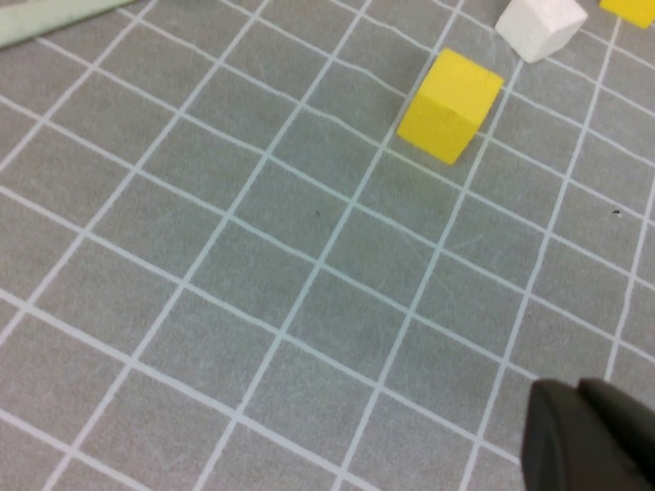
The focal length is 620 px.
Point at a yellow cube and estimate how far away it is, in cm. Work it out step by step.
Position in the image: (455, 96)
Edge pixels: (419, 90), (481, 124)
Apparent span = sqrt((481 - 419)^2 + (124 - 90)^2) = 71 px
Real span ≈ 3.5 cm
Distance from the camera = focal length * real span / apparent span = 620 * 3.5 / 71 = 30.6 cm
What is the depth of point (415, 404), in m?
0.276
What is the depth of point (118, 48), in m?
0.319
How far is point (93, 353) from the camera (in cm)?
25.5
